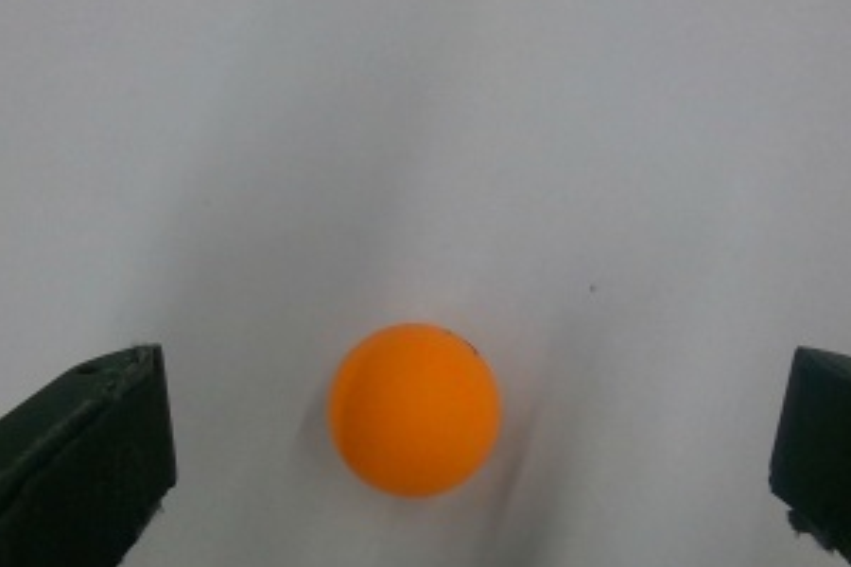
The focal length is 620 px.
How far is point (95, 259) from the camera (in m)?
0.198
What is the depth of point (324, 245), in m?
0.185
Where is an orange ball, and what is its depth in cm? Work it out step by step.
Position in the image: (415, 409)
Edges: (327, 411), (500, 411)
Size in the image = 500 - 327 = 173 px
Actual size: about 4.0 cm
Depth = focal length * actual size / size in the image = 620 * 4.0 / 173 = 14.3 cm
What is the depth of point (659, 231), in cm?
16.8
